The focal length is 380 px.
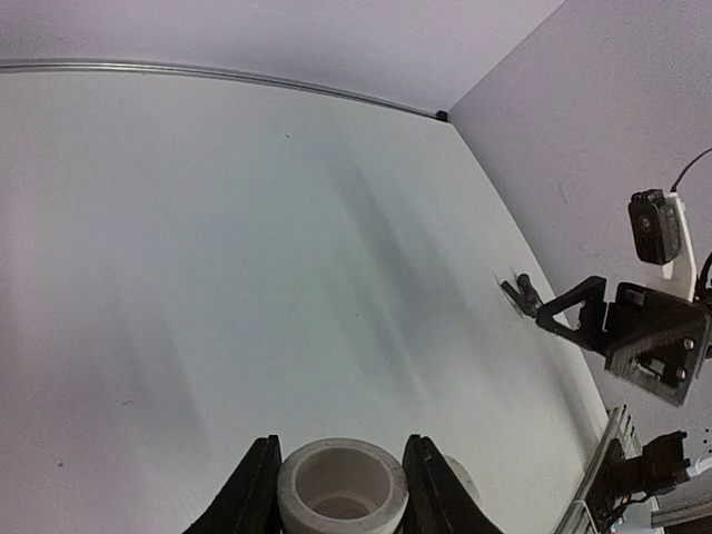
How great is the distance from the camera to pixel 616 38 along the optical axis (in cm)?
50.2

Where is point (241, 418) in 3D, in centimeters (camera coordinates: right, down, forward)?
(-7.6, 11.5, 25.2)

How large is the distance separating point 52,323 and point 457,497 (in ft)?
0.874

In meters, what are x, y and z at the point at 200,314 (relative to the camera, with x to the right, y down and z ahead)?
(-0.112, 0.042, 0.275)

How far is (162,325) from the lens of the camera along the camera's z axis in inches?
9.96

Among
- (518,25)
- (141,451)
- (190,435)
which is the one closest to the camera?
(141,451)

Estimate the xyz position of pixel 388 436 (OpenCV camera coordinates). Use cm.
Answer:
(3.7, 15.7, 31.1)

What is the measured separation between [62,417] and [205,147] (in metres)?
0.281

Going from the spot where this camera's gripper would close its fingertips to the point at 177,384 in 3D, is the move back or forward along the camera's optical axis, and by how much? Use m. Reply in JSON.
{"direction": "forward", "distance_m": 0.145}

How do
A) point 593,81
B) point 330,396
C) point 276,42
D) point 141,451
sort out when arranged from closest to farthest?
point 141,451, point 330,396, point 276,42, point 593,81

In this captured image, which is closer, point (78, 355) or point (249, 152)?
point (78, 355)

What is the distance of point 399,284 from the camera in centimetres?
41.7

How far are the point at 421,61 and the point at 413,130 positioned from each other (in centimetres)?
13.4

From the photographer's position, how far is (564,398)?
1.670 feet

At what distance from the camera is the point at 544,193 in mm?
682

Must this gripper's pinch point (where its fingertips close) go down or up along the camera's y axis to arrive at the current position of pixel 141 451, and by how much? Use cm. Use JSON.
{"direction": "down", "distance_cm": 7.3}

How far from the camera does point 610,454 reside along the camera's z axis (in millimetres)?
487

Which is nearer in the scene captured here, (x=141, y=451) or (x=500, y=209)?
(x=141, y=451)

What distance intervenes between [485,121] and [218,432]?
0.774 meters

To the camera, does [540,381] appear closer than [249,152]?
No

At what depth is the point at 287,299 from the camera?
12.85 inches

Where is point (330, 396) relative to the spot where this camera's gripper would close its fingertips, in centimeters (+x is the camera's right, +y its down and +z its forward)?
(-1.3, 6.2, 20.8)

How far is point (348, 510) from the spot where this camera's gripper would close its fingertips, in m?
0.019

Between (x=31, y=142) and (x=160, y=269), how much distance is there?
17.8 centimetres

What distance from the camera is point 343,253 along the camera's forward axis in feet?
1.286

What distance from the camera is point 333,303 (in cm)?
35.3

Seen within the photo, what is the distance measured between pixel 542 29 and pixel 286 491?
859 millimetres
